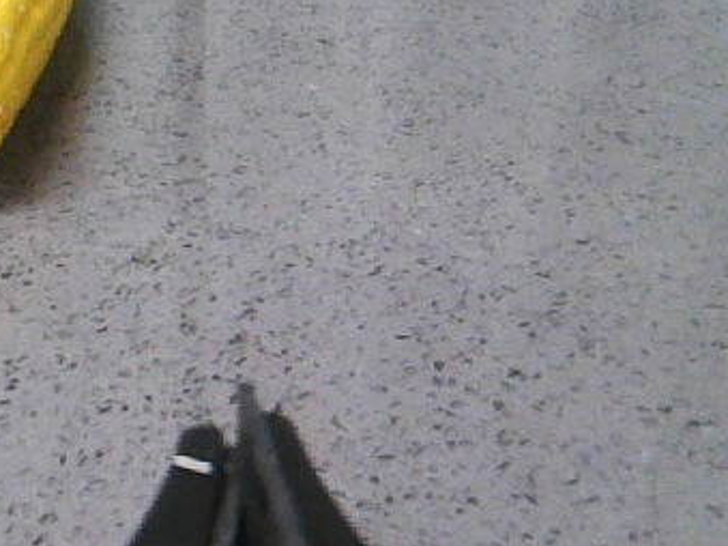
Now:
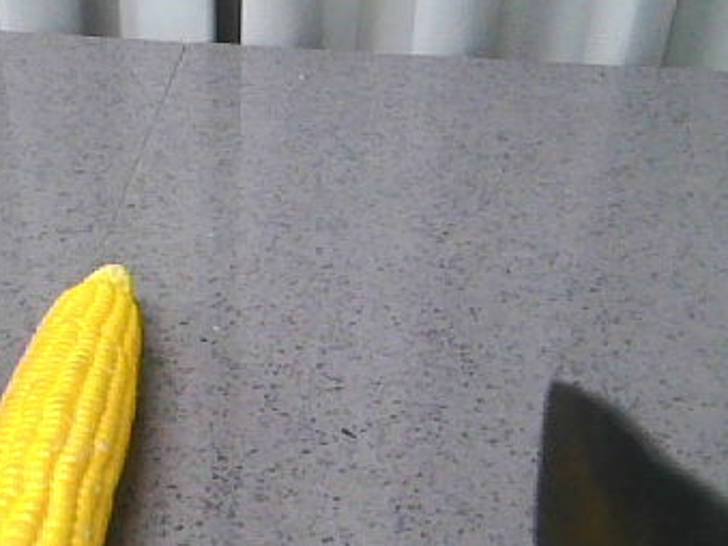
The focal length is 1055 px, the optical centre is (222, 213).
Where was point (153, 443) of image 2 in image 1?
[98, 51]
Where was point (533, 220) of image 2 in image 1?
out of view
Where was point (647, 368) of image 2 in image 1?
out of view
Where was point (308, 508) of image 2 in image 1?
[279, 93]
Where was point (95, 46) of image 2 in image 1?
out of view
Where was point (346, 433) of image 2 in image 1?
[324, 42]
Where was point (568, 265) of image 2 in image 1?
out of view
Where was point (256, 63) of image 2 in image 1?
out of view
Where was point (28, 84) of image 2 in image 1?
out of view
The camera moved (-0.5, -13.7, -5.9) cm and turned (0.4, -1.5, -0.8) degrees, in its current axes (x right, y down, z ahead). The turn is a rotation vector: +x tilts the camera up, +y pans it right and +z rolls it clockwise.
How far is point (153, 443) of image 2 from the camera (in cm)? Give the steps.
Same point in image 1: (98, 51)
Lens distortion: small
With the camera's turn undone = (98, 51) rotated by (-0.4, 1.5, 0.8) degrees = (128, 57)
Parallax in y = 57 − 443 = -386 px
Pixels from centre = 57 − 213 = -156 px
Depth = (focal length × move down − pixels from centre × move ahead) / parallax = (1055 × (-13.7) − (-156) × (-5.9)) / (-386) = (-14453.5 − 920.4) / (-386) = -15373.9 / (-386) = 39.8 cm
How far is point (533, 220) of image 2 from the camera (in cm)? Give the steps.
Same point in image 1: out of view, so can't triangulate
Depth ≈ 53.2 cm
